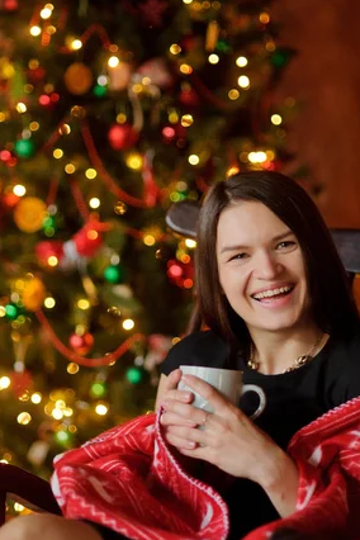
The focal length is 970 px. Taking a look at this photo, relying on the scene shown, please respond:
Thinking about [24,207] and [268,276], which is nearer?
[268,276]

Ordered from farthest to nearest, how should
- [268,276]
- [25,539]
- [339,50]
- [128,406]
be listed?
[339,50] → [128,406] → [268,276] → [25,539]

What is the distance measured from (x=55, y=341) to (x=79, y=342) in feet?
0.26

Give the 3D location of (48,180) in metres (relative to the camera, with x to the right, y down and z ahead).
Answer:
(-0.32, -0.22, 2.38)

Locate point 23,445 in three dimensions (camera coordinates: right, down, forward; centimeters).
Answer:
(-39, 44, 239)

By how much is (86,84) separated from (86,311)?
55 cm

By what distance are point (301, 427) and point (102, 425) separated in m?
1.03

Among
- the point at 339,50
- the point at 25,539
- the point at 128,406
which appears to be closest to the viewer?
the point at 25,539

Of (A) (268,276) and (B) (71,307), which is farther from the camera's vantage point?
(B) (71,307)

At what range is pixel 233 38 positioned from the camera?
2.42m

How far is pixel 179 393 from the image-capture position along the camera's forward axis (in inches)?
49.1

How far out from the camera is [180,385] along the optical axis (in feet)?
4.12

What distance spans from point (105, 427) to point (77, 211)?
1.77 feet

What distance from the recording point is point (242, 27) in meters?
2.51

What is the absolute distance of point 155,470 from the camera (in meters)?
1.33

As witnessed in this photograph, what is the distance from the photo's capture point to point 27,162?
2372 mm

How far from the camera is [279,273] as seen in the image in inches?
54.3

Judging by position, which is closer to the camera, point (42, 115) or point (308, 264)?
point (308, 264)

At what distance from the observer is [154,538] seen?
1.17m

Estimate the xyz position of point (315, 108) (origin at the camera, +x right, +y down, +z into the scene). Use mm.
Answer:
(452, -541, 3261)

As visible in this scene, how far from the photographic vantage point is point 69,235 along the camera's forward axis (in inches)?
94.7

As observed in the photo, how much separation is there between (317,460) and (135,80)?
1308 millimetres

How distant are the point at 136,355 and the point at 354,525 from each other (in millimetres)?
1195
